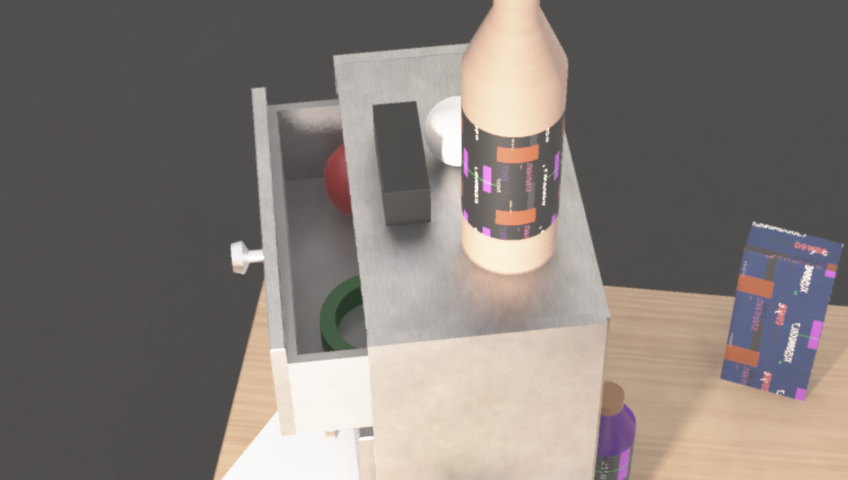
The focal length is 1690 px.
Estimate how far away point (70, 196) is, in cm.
288.7
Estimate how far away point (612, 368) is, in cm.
174.9
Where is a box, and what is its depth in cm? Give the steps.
Location: (779, 310)
Edges: (735, 300), (823, 322)
Apparent size = √((823 − 735)² + (322 − 300)²) = 91 px
Actual size ≈ 8.6 cm
Depth = focal length × actual size / apparent size = 1690 × 8.6 / 91 = 159.7 cm
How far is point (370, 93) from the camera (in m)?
1.461
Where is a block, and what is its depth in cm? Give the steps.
Location: (401, 163)
Edges: (378, 166), (425, 160)
Apparent size = √((425 − 378)² + (166 − 160)²) = 47 px
Actual size ≈ 3.7 cm
Depth = focal length × actual size / apparent size = 1690 × 3.7 / 47 = 133.0 cm
